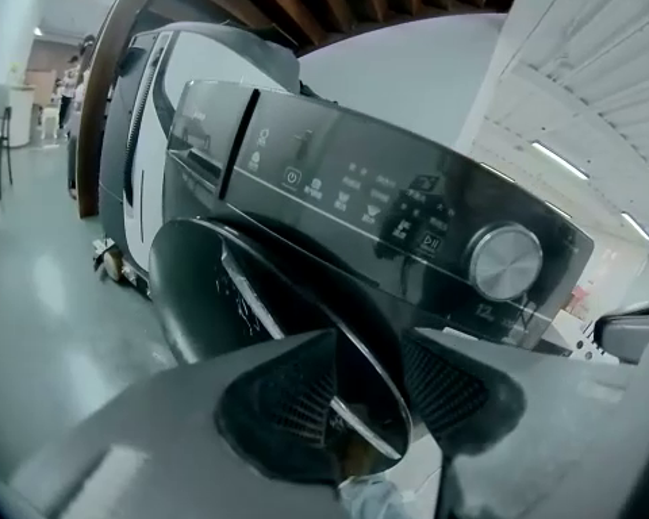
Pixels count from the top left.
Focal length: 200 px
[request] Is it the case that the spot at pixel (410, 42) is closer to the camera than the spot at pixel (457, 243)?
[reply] Nope.
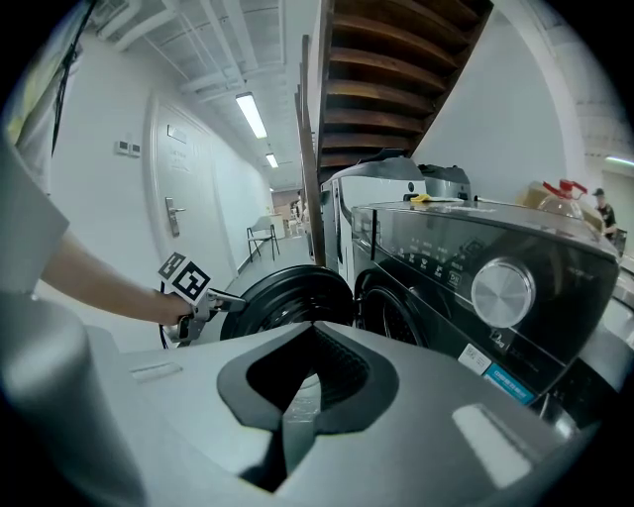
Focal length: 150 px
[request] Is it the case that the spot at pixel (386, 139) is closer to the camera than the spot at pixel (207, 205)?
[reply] Yep.
